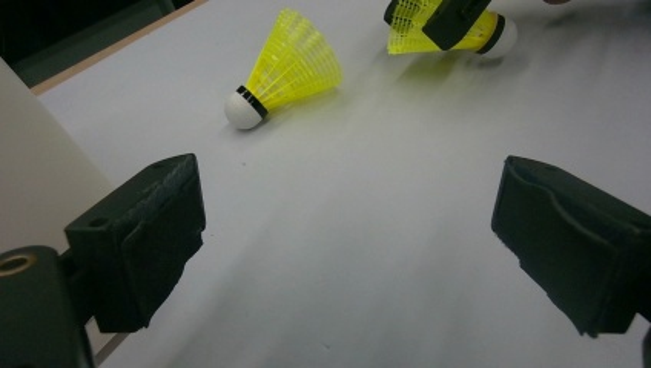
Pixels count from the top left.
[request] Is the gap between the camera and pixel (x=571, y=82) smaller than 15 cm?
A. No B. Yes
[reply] A.
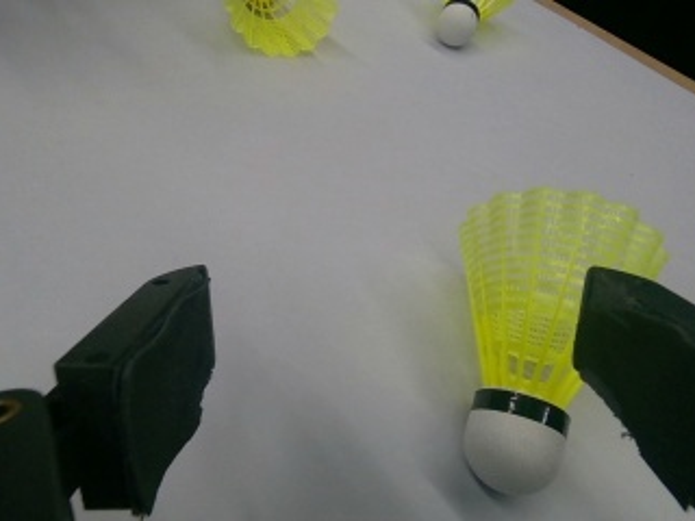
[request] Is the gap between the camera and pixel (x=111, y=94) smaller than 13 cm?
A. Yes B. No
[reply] B.
